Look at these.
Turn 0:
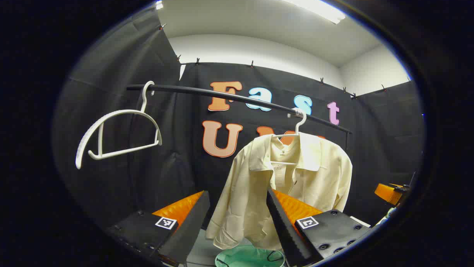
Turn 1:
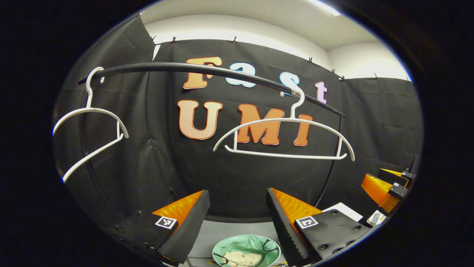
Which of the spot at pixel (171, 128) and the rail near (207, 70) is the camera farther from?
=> The spot at pixel (171, 128)
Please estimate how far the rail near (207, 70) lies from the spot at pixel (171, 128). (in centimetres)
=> Around 78.4 cm
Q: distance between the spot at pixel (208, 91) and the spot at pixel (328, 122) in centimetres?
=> Around 99.5 cm
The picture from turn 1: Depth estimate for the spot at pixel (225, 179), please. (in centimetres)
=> Around 90.3 cm
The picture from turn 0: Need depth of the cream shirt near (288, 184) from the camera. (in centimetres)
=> Around 33.3 cm
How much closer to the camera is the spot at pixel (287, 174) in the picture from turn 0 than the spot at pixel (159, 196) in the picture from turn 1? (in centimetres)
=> 39.6 cm
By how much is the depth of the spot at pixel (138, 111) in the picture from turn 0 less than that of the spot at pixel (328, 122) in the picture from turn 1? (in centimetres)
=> 63.3 cm
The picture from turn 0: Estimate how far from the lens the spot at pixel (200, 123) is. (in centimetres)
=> Around 97.6 cm
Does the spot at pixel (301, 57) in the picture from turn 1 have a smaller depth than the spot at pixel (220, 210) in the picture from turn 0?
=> No
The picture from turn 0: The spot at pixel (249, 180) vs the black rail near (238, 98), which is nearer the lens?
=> The black rail near (238, 98)
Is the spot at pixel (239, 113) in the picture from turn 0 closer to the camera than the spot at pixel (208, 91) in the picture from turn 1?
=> No
